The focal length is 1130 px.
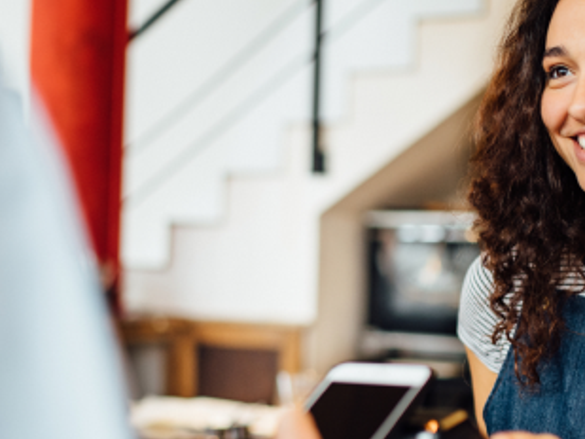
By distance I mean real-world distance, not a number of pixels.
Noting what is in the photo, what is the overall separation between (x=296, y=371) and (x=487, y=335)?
3923mm

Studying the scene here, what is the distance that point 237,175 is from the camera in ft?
19.0

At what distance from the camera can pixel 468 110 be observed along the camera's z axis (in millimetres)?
5439

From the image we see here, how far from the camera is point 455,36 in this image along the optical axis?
5.29 metres

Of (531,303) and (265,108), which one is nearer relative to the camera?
(531,303)

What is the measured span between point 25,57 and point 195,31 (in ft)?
3.24

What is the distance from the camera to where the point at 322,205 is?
5547 mm

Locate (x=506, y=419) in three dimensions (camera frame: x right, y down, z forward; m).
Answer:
(0.29, 0.27, 1.53)

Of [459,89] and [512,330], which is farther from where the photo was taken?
[459,89]

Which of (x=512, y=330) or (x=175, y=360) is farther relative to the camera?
(x=175, y=360)

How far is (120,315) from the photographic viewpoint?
574cm

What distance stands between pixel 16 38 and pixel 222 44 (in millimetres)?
1115

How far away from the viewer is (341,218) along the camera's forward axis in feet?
18.7

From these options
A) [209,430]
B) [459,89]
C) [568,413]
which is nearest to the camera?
[568,413]

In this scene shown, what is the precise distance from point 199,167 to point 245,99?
43 centimetres

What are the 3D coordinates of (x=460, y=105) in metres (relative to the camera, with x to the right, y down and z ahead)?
(0.80, -0.54, 5.31)

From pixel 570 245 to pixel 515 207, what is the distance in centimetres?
10

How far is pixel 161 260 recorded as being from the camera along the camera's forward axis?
601cm

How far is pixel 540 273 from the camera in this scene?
1.53 m

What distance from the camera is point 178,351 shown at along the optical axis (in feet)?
18.8

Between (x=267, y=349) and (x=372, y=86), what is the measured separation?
140cm

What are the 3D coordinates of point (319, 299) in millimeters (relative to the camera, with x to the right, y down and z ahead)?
(131, 396, 5540)

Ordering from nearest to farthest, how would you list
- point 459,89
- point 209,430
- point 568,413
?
1. point 568,413
2. point 209,430
3. point 459,89
